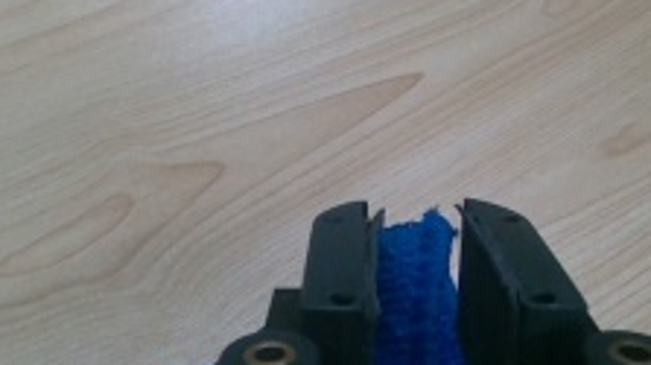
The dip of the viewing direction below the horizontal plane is 55 deg.
